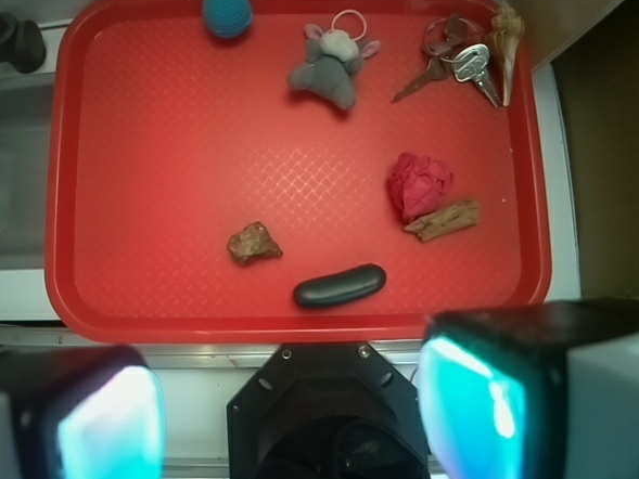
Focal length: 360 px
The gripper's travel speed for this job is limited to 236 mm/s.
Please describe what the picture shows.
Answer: The picture shows a red tray holding a gray plush animal, a set of keys, a shell, a blue ball, a crumpled pinkish-red object, a piece of wood, a brown rock-like lump and a smooth dark elongated object, with parts of a gripper at the lower edge.
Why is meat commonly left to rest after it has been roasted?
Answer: Resting allows the meat to retain more of its juices when it is carved.
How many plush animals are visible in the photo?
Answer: One plush animal.
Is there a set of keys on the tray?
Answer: Yes, there is.
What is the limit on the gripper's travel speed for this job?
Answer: 236 mm/s.
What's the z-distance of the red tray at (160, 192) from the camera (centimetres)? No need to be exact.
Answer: ~29 cm
